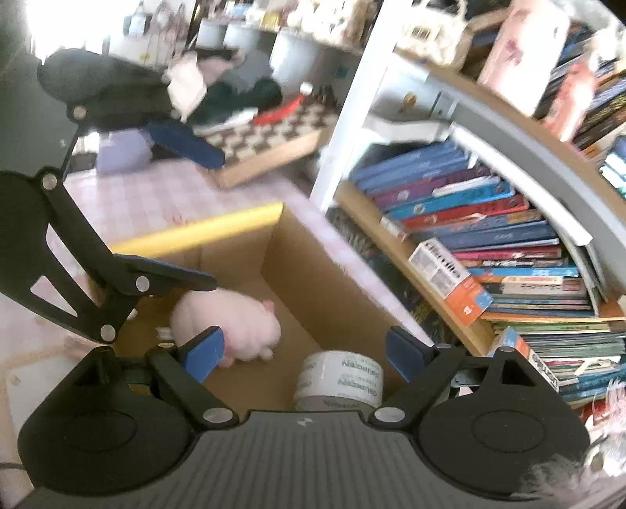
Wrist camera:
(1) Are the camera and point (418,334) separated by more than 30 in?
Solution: no
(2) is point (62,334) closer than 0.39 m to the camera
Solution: yes
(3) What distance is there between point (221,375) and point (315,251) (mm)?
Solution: 158 mm
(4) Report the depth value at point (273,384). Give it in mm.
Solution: 282 mm
